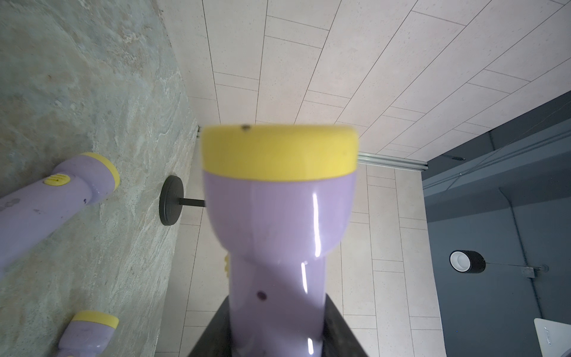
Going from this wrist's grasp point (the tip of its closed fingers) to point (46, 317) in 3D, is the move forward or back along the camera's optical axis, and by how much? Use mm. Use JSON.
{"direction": "forward", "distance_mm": 105}

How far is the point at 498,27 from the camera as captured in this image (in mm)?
377

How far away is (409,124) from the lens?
64.4 centimetres

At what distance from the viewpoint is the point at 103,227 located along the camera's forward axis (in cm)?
26.8

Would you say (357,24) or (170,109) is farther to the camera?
(170,109)

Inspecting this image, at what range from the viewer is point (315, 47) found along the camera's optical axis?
437 millimetres

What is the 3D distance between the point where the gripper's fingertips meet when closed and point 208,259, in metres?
0.60

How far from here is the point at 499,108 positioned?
1.806ft

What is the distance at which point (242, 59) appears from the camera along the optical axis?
1.559ft

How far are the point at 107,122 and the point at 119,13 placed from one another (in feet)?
0.44

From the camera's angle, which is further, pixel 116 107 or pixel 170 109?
pixel 170 109

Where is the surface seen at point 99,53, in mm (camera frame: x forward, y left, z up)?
(232, 207, 147)

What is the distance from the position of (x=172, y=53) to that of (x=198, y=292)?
0.59 m

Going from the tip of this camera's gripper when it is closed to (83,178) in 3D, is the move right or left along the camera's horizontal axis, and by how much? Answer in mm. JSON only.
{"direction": "left", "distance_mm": 183}

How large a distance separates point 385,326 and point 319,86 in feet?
2.46

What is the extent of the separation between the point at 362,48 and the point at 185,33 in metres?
0.38

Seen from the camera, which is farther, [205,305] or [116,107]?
[205,305]

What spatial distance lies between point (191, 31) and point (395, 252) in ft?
2.92

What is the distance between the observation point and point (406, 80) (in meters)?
0.50

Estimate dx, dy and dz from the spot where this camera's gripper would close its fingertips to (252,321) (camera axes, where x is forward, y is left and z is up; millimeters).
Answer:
(-26, 9, 7)

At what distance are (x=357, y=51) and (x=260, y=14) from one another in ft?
0.72

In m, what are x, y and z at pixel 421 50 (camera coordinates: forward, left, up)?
(0.427, -0.309, 0.275)

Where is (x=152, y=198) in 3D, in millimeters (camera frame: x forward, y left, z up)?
(398, 249, -21)

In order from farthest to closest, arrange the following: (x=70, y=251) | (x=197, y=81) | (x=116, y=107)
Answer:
1. (x=197, y=81)
2. (x=116, y=107)
3. (x=70, y=251)

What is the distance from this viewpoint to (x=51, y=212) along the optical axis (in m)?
0.16

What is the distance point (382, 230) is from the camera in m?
0.77

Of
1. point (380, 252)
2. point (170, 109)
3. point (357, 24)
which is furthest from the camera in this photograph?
point (380, 252)
